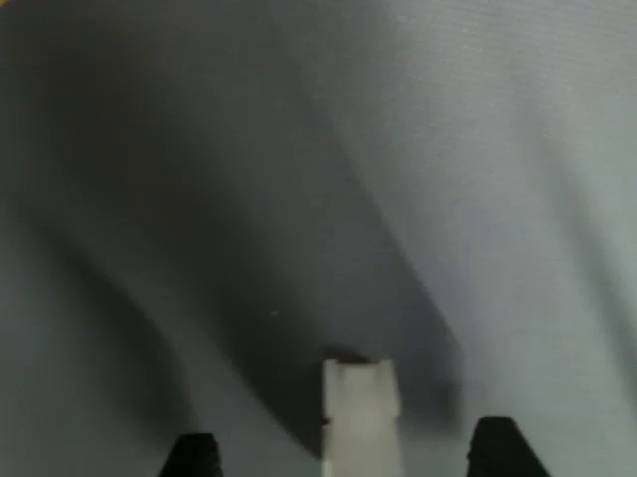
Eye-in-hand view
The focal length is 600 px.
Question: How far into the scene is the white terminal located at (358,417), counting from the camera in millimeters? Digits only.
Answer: 98

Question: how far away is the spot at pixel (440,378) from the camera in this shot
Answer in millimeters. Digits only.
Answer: 111

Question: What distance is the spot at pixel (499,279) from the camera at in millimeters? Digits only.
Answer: 103

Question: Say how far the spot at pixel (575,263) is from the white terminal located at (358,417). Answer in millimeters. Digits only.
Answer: 45

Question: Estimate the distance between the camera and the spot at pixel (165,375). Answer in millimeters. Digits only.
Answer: 109

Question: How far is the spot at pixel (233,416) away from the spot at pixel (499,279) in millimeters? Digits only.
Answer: 54

